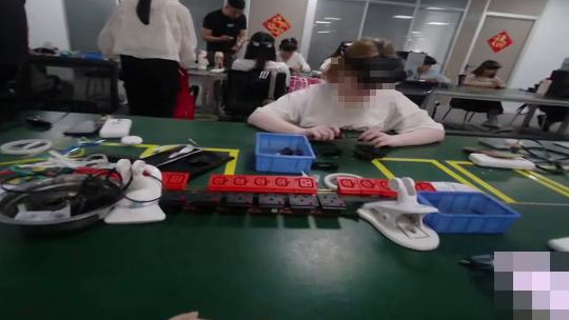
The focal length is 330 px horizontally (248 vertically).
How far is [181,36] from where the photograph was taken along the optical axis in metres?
1.896

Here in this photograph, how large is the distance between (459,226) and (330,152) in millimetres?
423

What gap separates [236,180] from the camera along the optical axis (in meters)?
0.596

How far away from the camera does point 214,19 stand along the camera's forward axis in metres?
3.374

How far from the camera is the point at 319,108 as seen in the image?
1.157 m

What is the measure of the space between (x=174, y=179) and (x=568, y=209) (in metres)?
0.801

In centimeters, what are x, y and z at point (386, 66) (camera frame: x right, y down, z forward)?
(29.3, -36.0, 92.8)

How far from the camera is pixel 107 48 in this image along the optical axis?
1.974 meters

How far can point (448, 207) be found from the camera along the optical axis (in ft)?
2.052

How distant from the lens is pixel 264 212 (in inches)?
21.73

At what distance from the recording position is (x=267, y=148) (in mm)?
863

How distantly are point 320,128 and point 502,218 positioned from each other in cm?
53.6

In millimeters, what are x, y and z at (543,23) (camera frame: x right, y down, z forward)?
(4741, -3336, 5836)

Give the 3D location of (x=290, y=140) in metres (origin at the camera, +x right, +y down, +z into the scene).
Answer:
(0.016, -0.071, 0.889)

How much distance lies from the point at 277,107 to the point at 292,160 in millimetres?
495

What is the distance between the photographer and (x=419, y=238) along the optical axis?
52.0cm
